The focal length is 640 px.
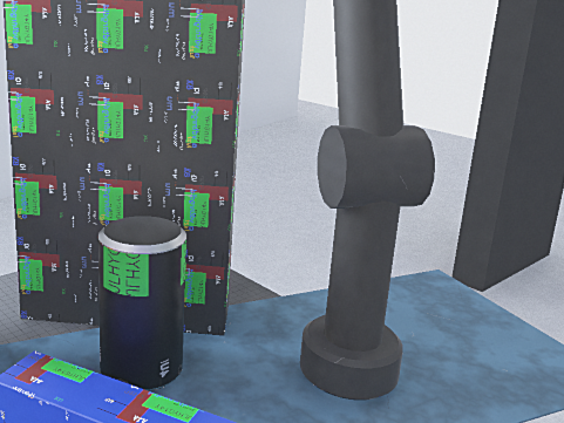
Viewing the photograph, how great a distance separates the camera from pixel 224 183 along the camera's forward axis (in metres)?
0.529

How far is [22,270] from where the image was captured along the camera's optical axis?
554mm

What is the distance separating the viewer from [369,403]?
1.673 feet

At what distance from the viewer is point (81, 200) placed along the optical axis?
53.3 cm

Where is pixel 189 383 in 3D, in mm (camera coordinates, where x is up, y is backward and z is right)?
(-135, -509, -73)

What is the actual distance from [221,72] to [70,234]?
0.192 meters

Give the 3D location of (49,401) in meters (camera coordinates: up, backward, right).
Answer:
(-0.125, -0.417, -0.153)

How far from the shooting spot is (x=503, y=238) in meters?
2.648

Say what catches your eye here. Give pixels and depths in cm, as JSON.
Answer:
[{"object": "can", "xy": [142, 300], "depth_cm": 46.1}]

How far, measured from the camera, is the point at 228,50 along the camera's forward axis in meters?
0.492

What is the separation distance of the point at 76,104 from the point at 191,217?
132 mm

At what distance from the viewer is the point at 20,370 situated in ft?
1.455

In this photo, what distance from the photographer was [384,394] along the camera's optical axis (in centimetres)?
51.5
